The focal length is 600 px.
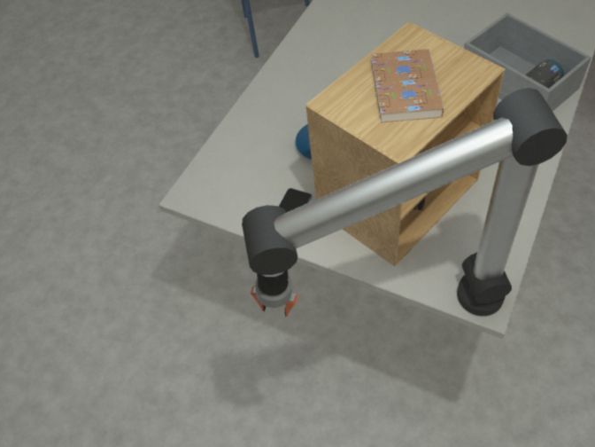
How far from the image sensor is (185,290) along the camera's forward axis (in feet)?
8.514

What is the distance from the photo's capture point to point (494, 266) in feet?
4.044

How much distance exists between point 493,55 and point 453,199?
60.6cm

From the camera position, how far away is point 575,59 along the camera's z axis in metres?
1.706

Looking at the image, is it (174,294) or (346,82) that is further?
(174,294)

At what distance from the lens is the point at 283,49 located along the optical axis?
1.989 metres

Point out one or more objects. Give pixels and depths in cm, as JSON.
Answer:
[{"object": "book", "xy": [406, 86], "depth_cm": 125.1}]

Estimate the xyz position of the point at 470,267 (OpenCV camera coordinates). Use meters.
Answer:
(0.389, 0.099, 1.323)

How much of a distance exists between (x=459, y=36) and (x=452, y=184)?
63.0 centimetres

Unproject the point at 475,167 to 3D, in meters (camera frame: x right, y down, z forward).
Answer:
(0.285, -0.090, 0.939)

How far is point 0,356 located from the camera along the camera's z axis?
250.0 cm

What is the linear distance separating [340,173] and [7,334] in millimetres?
1861

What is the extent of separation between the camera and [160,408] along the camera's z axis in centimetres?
230.8

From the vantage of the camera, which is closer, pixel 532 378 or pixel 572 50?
pixel 572 50

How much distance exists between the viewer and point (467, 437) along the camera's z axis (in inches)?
83.86

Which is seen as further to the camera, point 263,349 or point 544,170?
point 263,349

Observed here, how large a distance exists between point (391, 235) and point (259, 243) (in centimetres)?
47.4

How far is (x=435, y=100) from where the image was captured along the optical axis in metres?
1.220
